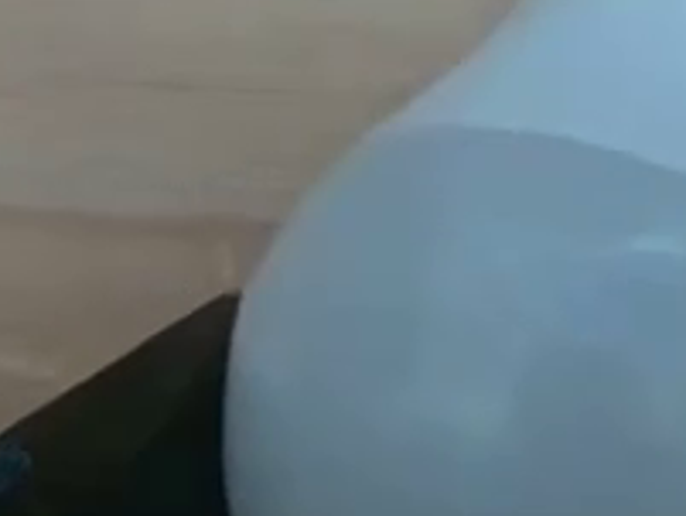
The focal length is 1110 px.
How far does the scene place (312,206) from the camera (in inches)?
3.45

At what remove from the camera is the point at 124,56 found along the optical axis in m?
0.130

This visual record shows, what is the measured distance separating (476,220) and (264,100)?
0.059 m

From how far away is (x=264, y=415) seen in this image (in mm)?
83

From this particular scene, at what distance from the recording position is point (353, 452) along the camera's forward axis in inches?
3.04

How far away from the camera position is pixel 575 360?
0.237 feet

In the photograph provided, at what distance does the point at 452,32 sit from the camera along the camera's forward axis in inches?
5.11

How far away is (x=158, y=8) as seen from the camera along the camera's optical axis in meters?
0.130

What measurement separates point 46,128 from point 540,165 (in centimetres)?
7.2

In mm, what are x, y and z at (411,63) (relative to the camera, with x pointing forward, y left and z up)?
(130, -8, 23)

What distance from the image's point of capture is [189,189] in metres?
0.129

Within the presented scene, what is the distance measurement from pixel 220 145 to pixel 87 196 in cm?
1.6

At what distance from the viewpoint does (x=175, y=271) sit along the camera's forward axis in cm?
12.9

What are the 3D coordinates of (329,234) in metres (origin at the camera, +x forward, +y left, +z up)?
(0.083, 0.001, 0.002)

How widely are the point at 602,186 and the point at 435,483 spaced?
23 millimetres

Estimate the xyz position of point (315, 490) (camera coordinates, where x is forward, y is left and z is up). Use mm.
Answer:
(79, 2, -16)

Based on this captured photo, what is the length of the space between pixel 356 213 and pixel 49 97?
0.201 ft
